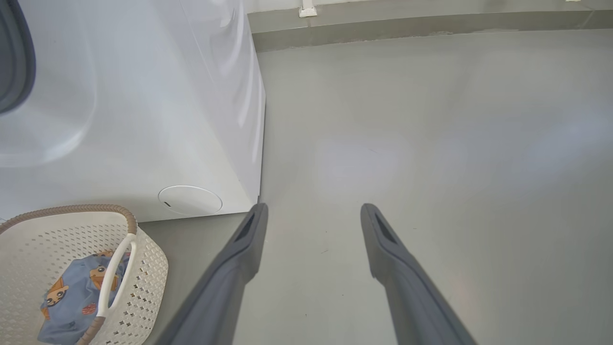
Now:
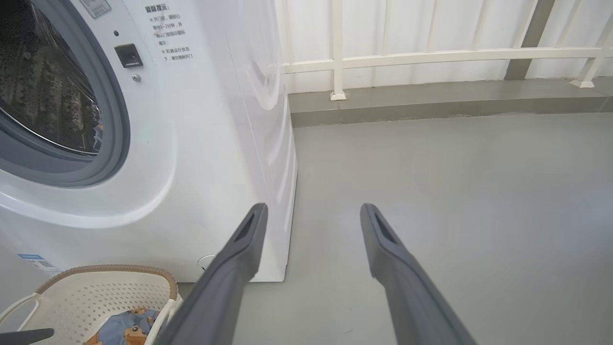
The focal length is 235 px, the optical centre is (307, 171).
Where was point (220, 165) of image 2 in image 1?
[146, 66]
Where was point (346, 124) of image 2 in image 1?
[319, 46]
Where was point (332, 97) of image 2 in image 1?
[301, 12]
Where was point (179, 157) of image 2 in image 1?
[92, 59]
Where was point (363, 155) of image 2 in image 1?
[338, 79]
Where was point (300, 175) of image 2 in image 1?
[269, 104]
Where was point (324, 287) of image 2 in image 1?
[298, 212]
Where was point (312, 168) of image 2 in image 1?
[282, 96]
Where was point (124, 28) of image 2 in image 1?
out of view
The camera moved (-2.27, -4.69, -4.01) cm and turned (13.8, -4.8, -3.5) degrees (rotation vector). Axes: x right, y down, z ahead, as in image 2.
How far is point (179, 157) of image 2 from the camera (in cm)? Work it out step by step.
Match in image 1: (92, 59)
Lens distortion: too large to triangulate
Depth ≈ 29.2 cm
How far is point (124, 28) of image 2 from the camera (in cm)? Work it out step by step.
Match in image 1: out of view, so can't triangulate
Depth ≈ 21.8 cm
